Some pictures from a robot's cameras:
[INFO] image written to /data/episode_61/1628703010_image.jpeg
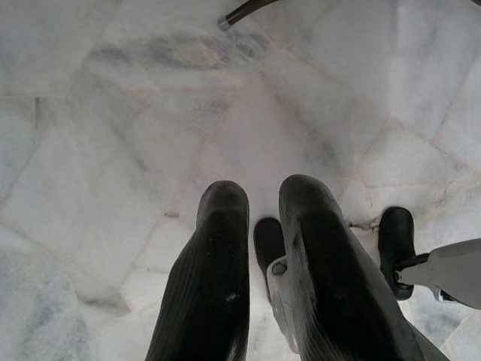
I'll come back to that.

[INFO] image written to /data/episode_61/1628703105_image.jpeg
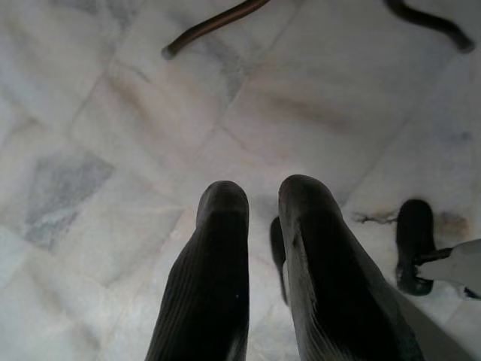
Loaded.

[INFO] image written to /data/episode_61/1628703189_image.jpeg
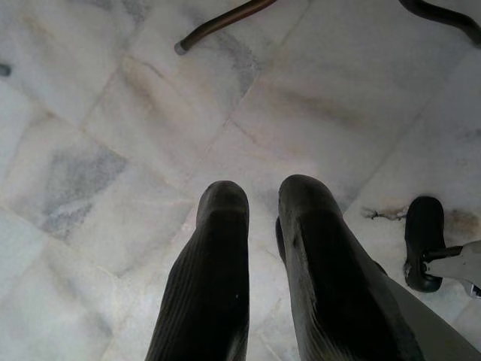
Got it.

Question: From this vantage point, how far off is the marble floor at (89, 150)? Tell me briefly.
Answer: It's roughly 70.2 centimetres from the lens.

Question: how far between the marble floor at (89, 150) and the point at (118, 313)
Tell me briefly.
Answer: Somewhere around 38.0 centimetres.

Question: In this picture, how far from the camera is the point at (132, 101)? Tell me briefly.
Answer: Looks like 69.0 centimetres.

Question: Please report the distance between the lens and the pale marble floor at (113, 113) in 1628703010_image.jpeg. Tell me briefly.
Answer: Close to 67.2 centimetres.

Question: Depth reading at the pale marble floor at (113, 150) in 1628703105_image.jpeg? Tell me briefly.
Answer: Depth: 67.9 centimetres.

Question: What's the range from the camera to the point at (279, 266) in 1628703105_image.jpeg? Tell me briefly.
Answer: Approximately 65.9 centimetres.

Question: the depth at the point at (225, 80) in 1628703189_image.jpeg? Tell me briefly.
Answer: Roughly 67.1 centimetres.

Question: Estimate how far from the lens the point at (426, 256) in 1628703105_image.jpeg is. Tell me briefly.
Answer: It's about 58.8 centimetres away.

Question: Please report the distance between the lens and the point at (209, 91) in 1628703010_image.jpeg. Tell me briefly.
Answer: The depth is 66.9 centimetres.

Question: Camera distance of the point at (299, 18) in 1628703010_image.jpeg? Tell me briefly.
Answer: Roughly 67.0 centimetres from the viewpoint.

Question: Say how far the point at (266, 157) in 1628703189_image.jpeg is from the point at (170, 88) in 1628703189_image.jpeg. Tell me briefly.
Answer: Straight line: 26.3 centimetres.

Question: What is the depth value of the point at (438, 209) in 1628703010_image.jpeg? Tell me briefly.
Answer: It's roughly 66.5 centimetres from the lens.

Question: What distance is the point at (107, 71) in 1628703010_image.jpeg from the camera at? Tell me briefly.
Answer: The point at (107, 71) in 1628703010_image.jpeg sits about 67.3 centimetres away.

